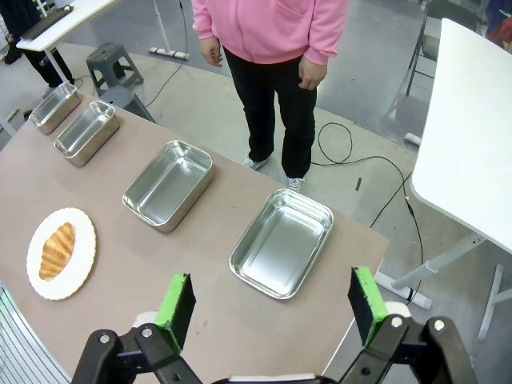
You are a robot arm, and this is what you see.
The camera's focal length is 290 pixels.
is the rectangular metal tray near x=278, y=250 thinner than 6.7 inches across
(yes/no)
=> Yes.
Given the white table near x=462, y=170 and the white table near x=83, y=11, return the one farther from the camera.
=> The white table near x=83, y=11.
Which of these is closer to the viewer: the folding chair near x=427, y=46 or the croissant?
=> The croissant.
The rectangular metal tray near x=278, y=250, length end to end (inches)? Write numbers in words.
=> Seven inches.
